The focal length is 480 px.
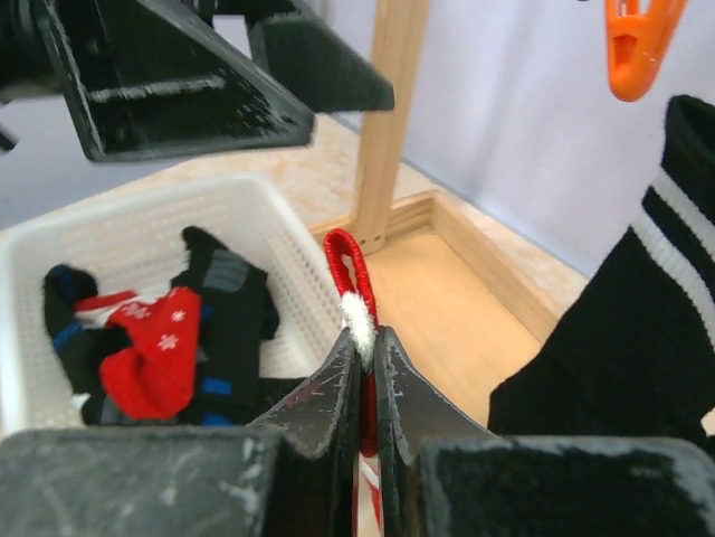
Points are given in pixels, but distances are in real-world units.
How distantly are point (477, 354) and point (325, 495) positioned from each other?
1.607ft

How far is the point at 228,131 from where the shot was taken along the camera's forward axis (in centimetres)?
17.5

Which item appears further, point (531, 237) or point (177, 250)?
point (531, 237)

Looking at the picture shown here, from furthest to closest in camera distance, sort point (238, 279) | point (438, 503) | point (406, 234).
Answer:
1. point (406, 234)
2. point (238, 279)
3. point (438, 503)

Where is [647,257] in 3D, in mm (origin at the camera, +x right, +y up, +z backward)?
(106, 4, -169)

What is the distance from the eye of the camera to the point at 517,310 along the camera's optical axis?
0.546 metres

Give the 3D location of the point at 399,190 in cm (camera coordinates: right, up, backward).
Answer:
(6.3, 11.6, -72.2)

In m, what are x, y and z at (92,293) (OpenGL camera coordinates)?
(-0.271, -0.026, -0.508)

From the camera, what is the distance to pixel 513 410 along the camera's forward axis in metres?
0.282

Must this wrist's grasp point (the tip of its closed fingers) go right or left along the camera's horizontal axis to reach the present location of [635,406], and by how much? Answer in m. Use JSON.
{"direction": "right", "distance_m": 0.108}

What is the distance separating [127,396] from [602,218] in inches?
21.70

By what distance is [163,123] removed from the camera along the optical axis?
18.0cm

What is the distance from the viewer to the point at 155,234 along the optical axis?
20.84 inches

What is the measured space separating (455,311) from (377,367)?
45.7 cm

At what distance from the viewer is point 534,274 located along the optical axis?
612 millimetres

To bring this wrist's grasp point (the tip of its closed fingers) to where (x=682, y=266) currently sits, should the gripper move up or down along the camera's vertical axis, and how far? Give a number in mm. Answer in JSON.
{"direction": "up", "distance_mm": 22}

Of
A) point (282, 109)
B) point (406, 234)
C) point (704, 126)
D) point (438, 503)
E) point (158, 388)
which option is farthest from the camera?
point (406, 234)

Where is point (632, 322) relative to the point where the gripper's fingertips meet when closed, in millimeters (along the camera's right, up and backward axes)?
(102, 1, -31)

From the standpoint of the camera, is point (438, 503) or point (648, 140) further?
point (648, 140)

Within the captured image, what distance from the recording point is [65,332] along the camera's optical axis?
411mm

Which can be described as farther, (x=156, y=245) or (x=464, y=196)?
(x=464, y=196)

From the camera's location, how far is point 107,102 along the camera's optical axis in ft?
0.579

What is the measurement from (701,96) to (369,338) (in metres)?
0.509

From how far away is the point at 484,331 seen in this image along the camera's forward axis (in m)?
0.537

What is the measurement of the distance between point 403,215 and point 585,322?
0.430 m

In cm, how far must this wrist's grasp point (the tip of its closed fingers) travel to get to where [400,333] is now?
38.6

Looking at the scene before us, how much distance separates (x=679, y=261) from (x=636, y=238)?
2.1cm
